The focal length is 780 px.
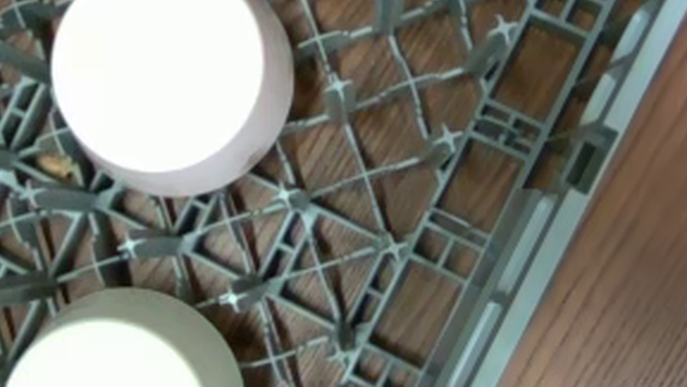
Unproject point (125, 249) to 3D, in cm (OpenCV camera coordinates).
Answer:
(-11.7, 3.0, 40.4)

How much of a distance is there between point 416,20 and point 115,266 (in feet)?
0.70

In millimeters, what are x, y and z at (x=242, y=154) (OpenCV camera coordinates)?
(-48, -19, 361)

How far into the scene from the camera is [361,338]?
415 millimetres

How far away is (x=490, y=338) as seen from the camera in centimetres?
34.2

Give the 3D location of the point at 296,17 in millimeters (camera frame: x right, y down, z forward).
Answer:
(-27, -97, 427)

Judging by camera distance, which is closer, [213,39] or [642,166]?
[213,39]

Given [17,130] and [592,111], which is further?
[17,130]

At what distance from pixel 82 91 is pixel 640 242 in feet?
0.98

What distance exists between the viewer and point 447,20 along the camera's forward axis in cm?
42.8

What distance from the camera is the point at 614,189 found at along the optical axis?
43.2 centimetres

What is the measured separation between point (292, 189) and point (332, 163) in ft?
0.09

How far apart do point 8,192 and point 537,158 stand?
29.1 cm

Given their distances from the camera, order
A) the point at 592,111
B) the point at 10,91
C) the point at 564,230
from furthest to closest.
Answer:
the point at 10,91 → the point at 592,111 → the point at 564,230

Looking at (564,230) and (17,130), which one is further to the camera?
(17,130)

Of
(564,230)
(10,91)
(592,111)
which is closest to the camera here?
(564,230)

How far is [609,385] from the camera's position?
0.43 meters

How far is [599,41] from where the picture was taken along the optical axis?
0.43 metres

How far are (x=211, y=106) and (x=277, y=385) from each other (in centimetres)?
16.2

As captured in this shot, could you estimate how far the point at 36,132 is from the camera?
421mm

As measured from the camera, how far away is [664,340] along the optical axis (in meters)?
0.43

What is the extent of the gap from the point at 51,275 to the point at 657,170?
332 millimetres

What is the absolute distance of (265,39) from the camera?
34.9 cm
